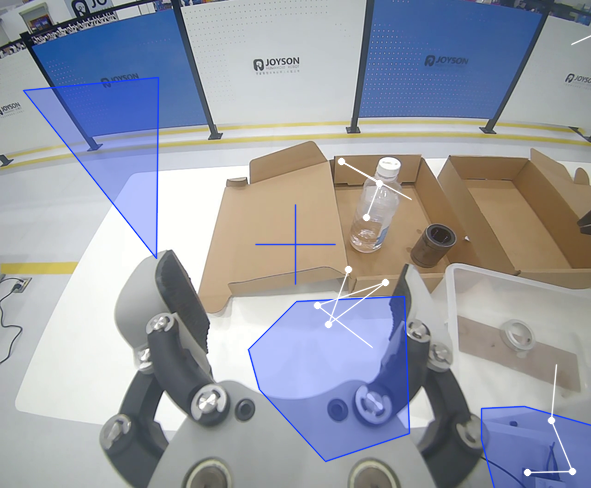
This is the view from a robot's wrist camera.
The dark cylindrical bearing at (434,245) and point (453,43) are 8.0 ft apart.
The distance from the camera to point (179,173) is 2.0 ft.
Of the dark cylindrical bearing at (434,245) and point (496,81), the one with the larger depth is point (496,81).
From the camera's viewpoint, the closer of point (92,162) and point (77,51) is point (77,51).
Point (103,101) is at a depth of 6.8 ft.
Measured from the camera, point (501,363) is 1.0 ft away.
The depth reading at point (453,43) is 5.5 ft.
